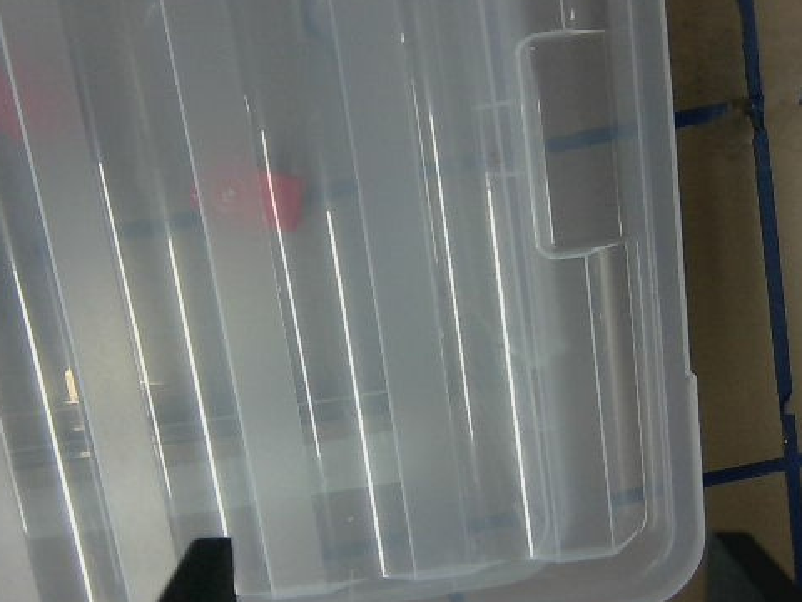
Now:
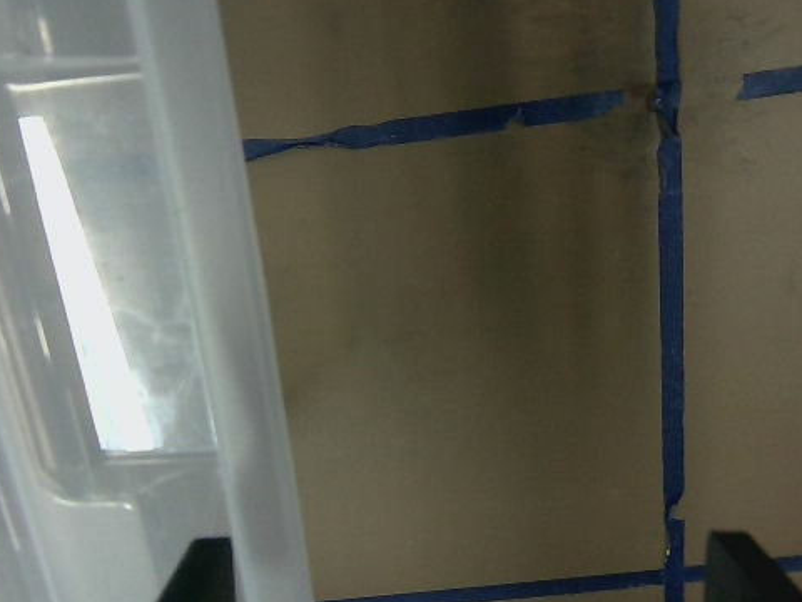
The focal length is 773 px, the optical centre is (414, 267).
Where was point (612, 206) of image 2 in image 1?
[726, 179]
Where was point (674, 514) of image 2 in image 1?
[787, 409]
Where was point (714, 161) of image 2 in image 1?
[789, 145]
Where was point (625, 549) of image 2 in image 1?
[754, 441]
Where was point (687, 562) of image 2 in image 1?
[800, 450]
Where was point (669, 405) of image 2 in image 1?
[776, 322]
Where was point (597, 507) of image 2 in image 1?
[731, 408]
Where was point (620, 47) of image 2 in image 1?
[724, 75]
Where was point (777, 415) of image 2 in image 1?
out of view
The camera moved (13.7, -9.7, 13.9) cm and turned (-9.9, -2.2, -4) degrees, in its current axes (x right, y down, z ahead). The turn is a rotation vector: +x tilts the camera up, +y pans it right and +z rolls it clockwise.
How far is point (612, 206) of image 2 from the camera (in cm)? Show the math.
In image 1: (726, 179)
Lens distortion: small
Corrected for the turn = (726, 179) rotated by (9.9, 2.2, 4) degrees = (783, 62)
Shift in x = 783 - 612 = 171 px
Pixels from centre = 783 - 414 = 369 px
Depth = (focal length * move right - pixels from centre * move ahead) / shift = (773 * 13.7 - 369 * 13.9) / 171 = (10590.1 - 5129.1) / 171 = 5461 / 171 = 31.9 cm
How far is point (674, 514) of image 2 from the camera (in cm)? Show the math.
In image 1: (787, 409)
Lens distortion: small
Corrected for the turn = (787, 409) rotated by (9.9, 2.2, 4) degrees = (810, 302)
Shift in y = 302 - 514 = -212 px
Pixels from centre = 302 - 267 = 35 px
Depth = (focal length * move down - pixels from centre * move ahead) / shift = (773 * (-9.7) - 35 * 13.9) / (-212) = (-7498.1 - 486.5) / (-212) = -7984.6 / (-212) = 37.7 cm
